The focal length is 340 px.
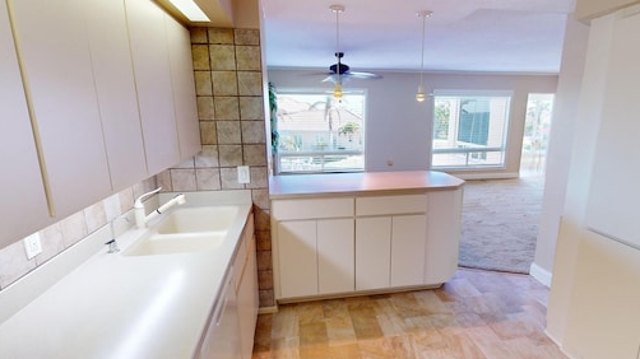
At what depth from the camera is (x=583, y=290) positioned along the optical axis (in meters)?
1.87

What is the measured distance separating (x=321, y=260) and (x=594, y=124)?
2.02 metres

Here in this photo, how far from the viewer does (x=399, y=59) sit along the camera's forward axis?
5.32 m

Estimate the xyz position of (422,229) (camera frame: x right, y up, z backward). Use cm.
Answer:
(86, -42, -270)

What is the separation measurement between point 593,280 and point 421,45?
3245mm

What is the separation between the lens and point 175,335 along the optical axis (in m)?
1.04

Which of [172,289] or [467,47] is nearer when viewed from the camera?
[172,289]

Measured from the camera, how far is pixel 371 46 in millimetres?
4278

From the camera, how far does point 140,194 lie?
2.20 m

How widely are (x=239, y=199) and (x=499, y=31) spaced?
10.5 ft

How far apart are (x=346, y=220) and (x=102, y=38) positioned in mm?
1868

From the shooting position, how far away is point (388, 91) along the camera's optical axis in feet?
22.3

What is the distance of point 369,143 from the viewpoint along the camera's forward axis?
22.9 ft

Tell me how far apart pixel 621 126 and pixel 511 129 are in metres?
6.50

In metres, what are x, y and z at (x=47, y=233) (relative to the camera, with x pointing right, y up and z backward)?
(-1.01, -0.21, -1.36)

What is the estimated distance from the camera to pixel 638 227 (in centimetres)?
153

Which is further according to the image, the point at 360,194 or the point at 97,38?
the point at 360,194

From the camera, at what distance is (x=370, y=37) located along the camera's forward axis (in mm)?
3733

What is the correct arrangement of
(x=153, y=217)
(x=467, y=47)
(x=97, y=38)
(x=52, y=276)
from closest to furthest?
(x=97, y=38) → (x=52, y=276) → (x=153, y=217) → (x=467, y=47)

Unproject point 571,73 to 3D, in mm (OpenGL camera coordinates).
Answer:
(2020, 853, -2517)

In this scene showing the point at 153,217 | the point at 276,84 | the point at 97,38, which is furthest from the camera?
the point at 276,84

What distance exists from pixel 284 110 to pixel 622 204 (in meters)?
5.98

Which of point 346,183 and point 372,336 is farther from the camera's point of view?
point 346,183
